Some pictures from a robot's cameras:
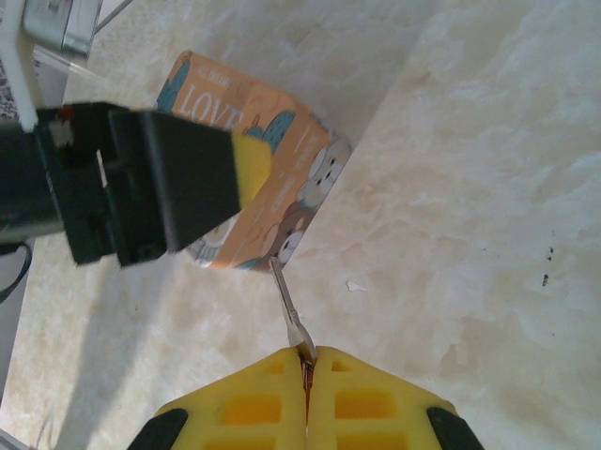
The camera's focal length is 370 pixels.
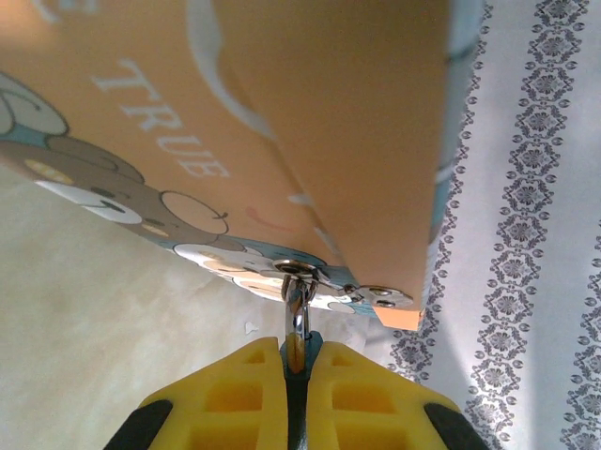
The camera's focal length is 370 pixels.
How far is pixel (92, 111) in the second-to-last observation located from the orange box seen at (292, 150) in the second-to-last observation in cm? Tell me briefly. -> It's about 11.2 cm.
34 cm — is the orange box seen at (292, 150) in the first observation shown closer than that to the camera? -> Yep.
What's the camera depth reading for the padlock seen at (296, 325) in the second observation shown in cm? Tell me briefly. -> The camera is 8.4 cm from the padlock seen at (296, 325) in the second observation shown.
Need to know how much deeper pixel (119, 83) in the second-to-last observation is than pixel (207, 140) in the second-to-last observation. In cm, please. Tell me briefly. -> Roughly 43.3 cm.
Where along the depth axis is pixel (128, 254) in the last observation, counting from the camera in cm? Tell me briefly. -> Roughly 10.7 cm from the viewpoint.
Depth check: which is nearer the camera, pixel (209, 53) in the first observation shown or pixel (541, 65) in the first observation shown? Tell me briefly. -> Closer: pixel (541, 65) in the first observation shown
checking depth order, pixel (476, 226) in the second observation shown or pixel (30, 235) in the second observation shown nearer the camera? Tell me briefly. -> Pixel (30, 235) in the second observation shown, it seems.
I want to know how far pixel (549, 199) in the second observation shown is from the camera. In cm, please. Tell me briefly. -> About 57.6 cm.
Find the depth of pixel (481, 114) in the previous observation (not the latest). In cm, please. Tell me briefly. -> Roughly 22.9 cm.
